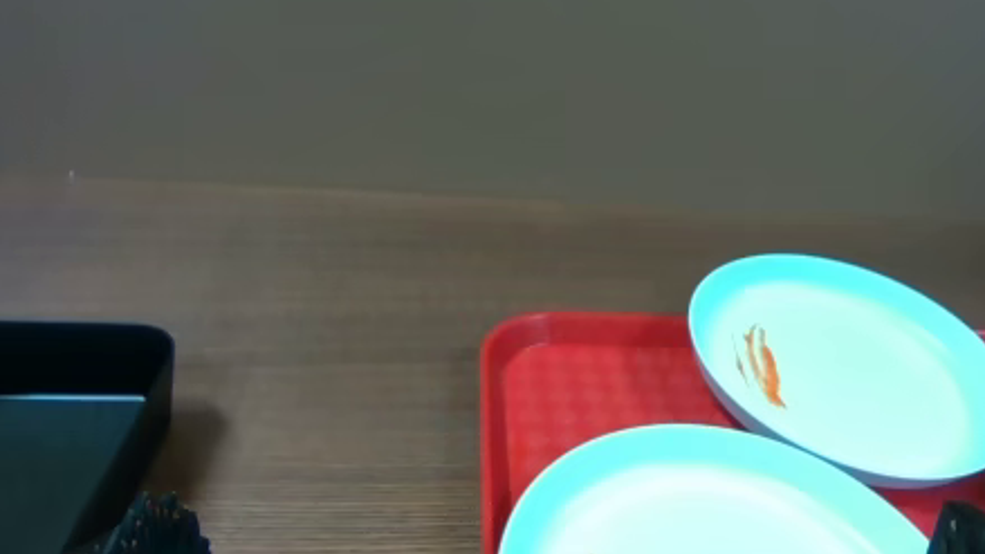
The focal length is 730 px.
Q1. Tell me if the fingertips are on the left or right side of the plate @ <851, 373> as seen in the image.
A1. left

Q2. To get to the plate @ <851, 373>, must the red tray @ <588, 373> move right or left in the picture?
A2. right

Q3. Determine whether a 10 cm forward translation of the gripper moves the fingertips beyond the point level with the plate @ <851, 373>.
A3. no

